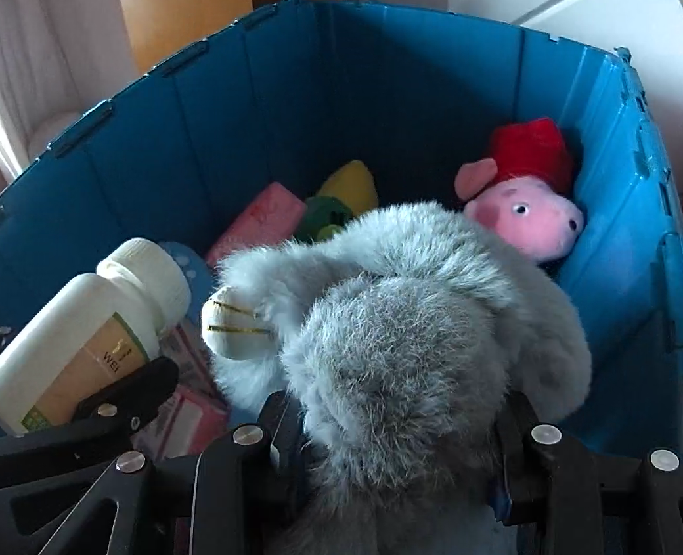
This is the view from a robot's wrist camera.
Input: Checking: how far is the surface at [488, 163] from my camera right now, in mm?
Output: 367 millimetres
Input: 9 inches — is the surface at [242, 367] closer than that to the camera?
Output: yes
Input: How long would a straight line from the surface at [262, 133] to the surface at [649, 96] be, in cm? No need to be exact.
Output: 57 centimetres
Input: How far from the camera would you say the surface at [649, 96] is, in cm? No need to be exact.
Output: 44 centimetres
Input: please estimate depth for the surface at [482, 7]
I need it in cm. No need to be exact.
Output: 47 centimetres
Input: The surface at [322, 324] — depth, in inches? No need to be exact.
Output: 4 inches
